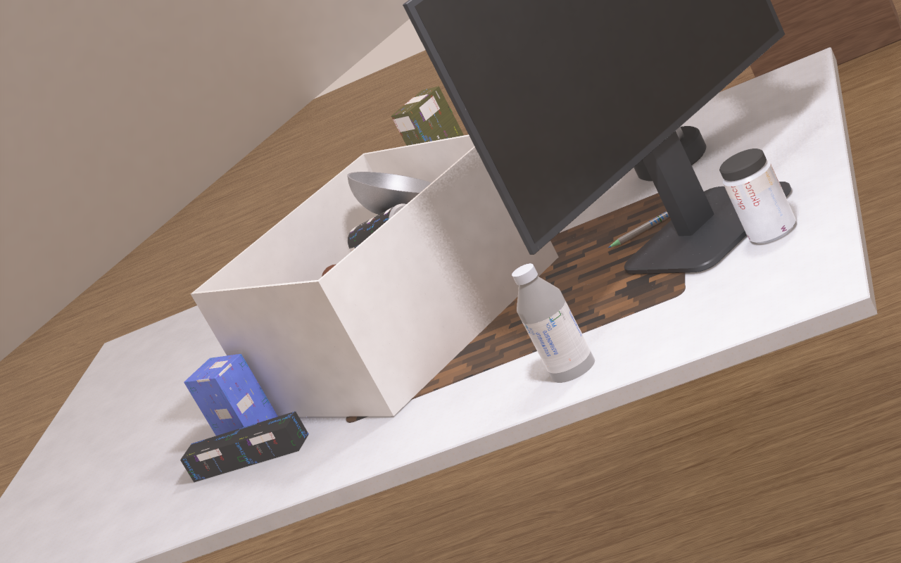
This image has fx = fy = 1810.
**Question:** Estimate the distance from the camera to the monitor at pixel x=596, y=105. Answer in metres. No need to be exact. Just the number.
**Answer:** 2.4

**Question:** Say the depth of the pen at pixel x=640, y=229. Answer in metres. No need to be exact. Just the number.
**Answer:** 2.6

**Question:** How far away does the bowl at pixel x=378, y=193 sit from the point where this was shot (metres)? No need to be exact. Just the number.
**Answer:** 2.6

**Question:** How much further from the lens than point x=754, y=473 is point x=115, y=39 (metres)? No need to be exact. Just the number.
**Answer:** 3.5

